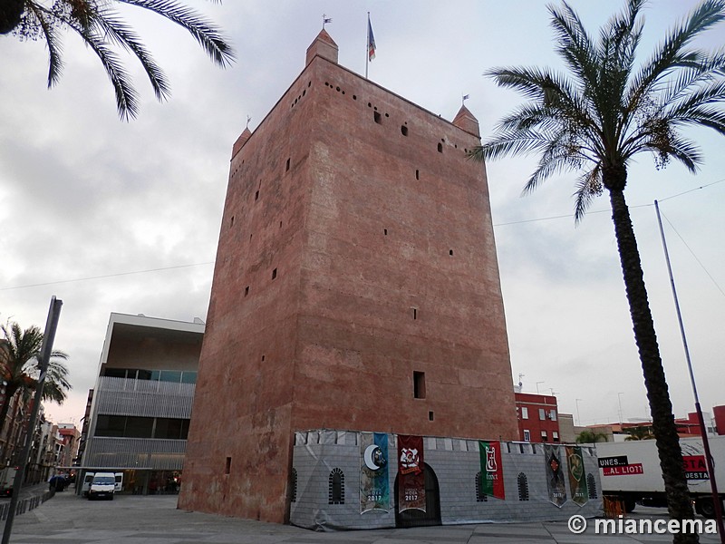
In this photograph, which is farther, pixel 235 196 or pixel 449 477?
pixel 235 196

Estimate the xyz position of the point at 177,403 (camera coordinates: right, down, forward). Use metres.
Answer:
(-15.90, 11.31, 44.03)

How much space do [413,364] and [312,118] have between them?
12.0m

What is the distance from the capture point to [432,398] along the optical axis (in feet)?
72.4

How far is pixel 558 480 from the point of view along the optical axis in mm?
21422

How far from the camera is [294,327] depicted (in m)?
19.6

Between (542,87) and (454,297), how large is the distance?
12.5 m

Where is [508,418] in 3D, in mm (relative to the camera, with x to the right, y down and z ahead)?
(6961, 6961, 24406)

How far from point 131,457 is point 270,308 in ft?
88.1

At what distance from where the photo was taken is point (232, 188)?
31859mm

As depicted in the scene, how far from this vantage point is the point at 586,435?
60.8 m

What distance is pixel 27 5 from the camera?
31.8 ft

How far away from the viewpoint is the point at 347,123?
80.7 feet

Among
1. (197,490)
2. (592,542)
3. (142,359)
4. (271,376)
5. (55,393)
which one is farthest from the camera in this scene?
(142,359)

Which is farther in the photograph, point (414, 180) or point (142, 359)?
point (142, 359)

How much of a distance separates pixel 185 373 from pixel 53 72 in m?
38.5

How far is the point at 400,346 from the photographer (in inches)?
866

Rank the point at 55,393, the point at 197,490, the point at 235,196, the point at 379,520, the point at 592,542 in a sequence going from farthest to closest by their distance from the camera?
the point at 55,393, the point at 235,196, the point at 197,490, the point at 379,520, the point at 592,542

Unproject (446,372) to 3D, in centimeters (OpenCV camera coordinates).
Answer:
(375, 449, 2298)

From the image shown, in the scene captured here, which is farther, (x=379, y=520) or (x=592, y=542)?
(x=379, y=520)

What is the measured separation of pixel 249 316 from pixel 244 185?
9530 mm

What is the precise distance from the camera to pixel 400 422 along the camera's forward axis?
68.1 ft

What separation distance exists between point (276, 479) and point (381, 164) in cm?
1485
